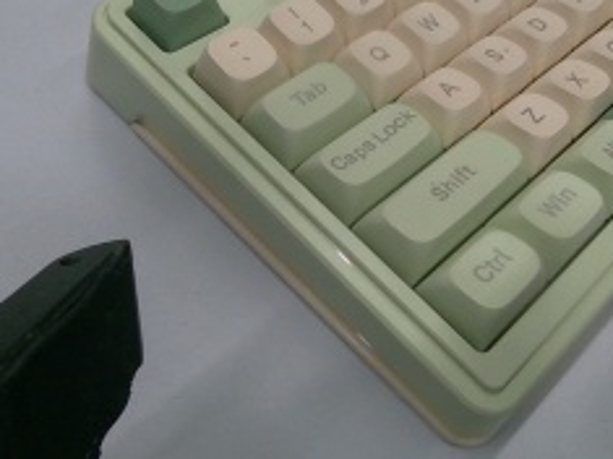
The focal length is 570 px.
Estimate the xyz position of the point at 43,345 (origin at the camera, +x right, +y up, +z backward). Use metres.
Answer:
(-0.031, -0.014, -0.066)

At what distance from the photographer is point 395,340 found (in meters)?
0.113

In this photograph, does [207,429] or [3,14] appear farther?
[3,14]

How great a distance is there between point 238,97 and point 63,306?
0.074 metres

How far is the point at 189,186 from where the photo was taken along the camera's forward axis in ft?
0.506

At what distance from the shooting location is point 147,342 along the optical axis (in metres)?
0.132

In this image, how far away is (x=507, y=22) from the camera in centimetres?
15.4

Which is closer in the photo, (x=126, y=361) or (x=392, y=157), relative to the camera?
(x=126, y=361)

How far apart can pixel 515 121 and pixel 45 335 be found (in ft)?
0.359

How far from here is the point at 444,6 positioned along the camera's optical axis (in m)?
0.155

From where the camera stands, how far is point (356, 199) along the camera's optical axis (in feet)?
0.396

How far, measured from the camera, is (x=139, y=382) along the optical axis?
5.00 inches

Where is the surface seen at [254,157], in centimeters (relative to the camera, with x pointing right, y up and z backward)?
(-1.2, 1.6, -12.9)

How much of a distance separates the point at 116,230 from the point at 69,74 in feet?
0.207

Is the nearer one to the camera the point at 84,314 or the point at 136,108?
the point at 84,314

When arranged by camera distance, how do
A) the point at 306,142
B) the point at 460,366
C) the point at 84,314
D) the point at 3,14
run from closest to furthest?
1. the point at 84,314
2. the point at 460,366
3. the point at 306,142
4. the point at 3,14

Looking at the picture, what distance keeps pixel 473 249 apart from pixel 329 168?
3.5cm

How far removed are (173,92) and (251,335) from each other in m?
0.061

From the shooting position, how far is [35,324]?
0.067m

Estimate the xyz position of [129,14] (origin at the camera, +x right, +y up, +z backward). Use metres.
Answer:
(-0.046, 0.056, -0.149)

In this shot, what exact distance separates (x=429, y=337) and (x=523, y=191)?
1.59 inches

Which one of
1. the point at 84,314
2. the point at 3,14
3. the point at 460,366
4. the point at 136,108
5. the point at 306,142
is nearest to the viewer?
the point at 84,314

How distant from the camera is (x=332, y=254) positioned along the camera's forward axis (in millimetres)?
119
